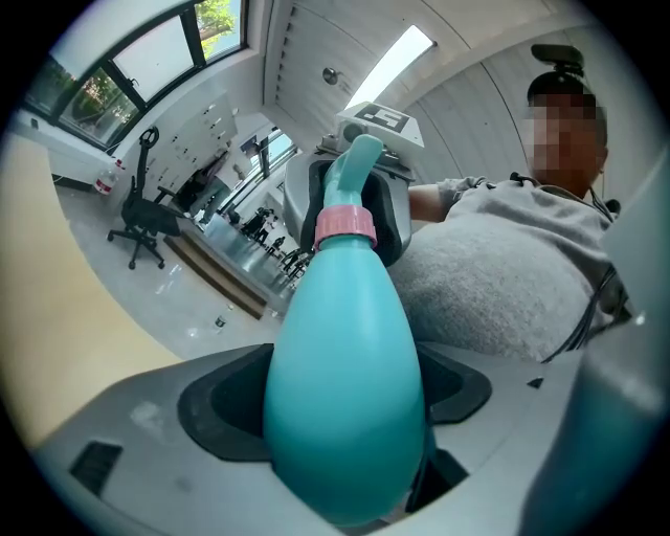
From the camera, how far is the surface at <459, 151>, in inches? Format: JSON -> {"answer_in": 46.5}
